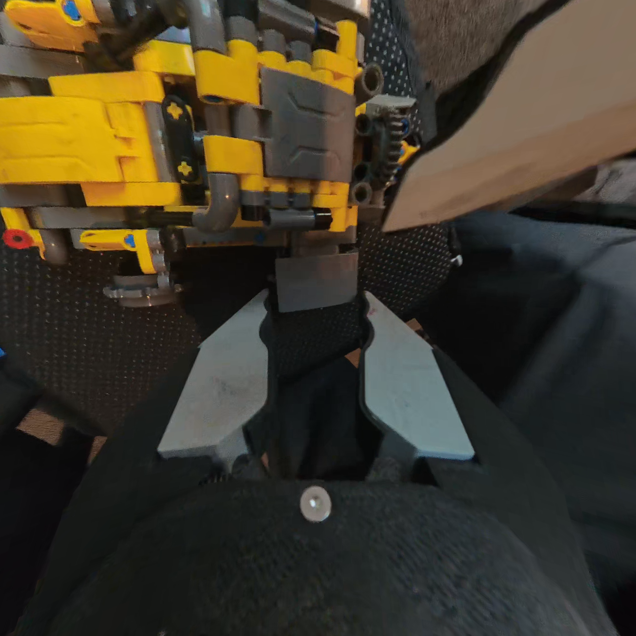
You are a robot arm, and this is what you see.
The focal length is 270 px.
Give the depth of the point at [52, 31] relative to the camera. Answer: 8.1 cm
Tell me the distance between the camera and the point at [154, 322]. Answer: 16.1 cm
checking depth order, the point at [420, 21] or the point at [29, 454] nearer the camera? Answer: the point at [29, 454]
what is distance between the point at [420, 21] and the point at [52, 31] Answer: 83.0 cm
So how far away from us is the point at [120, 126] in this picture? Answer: 9.0 cm
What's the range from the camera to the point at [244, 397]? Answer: 7.5 cm
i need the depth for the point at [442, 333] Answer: 30.1 cm
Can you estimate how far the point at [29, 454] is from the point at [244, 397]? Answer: 32.4 cm
